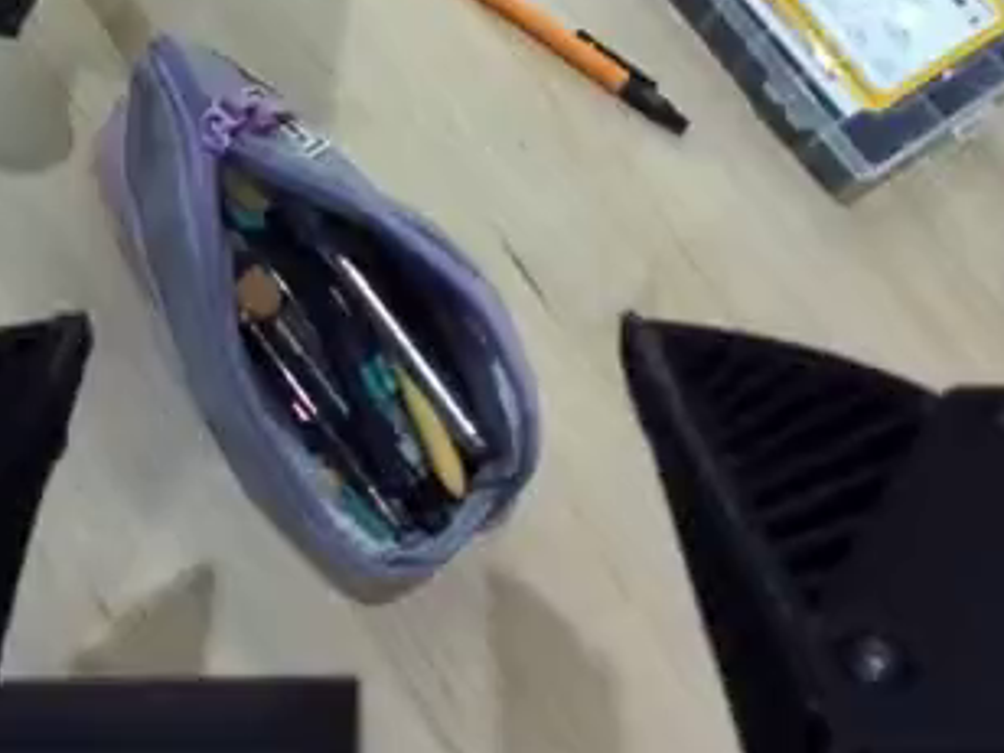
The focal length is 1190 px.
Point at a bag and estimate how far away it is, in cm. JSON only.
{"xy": [203, 135], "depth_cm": 40.2}
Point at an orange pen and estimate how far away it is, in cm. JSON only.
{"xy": [572, 44], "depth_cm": 52.7}
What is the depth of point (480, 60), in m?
0.529
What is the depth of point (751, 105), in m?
0.536
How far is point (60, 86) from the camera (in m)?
0.504
